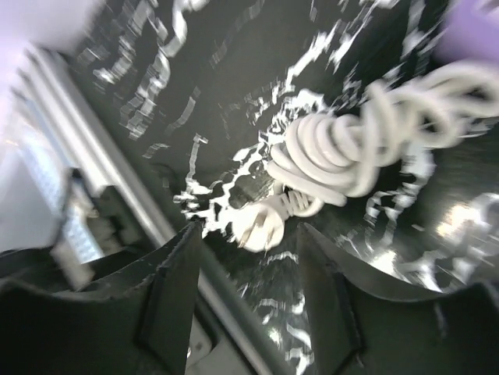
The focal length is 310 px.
**Question:** How far laterally do the gripper fingers have to travel to be aligned with the purple power strip (centimetres)? Reply in plain English.
**Answer:** Best guess: 10.2cm right.

**Question:** Moving forward 3cm along where it's aimed, does the hand stay short of the purple power strip? (Y/N)
**Answer:** Y.

